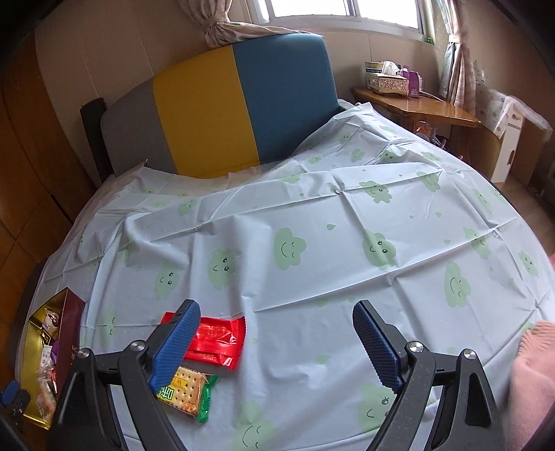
Q1. Which of the spot at column 284, row 195 and the spot at column 242, row 262 is at the greater distance from the camera?
A1. the spot at column 284, row 195

Q2. If I'm looking through this camera, how far away is the spot at column 207, row 187?
A2. around 0.752 metres

Q3. Compute the depth of the spot at column 200, row 247 in camera coordinates.
A3. around 0.316 metres

Q4. How far back from the lens is the spot at column 209, row 169?
A4. around 0.860 metres

Q5. What distance is the spot at column 140, row 134 from the camera at?
A5. around 0.726 metres

